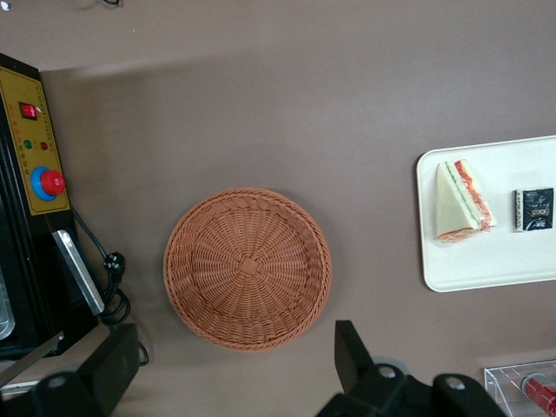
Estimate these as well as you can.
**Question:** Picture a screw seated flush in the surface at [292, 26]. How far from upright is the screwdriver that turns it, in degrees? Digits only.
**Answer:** 0

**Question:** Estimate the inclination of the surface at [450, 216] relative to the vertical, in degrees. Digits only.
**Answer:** 4

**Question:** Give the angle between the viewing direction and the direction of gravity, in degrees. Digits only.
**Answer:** 6

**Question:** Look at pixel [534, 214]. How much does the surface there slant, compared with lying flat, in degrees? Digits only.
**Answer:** 6

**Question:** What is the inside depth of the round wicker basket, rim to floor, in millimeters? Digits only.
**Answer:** 44

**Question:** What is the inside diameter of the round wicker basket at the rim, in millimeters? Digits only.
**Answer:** 274

